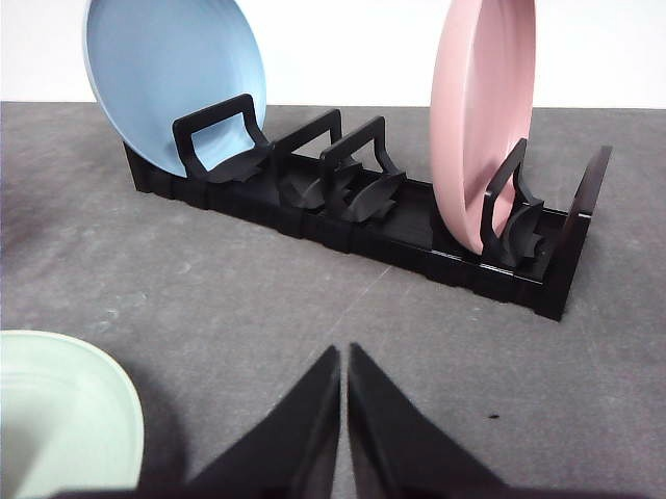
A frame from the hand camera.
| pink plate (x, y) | column 484, row 115 |
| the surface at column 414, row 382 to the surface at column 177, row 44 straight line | 39 cm |
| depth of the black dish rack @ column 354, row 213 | 38 cm |
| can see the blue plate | Yes |
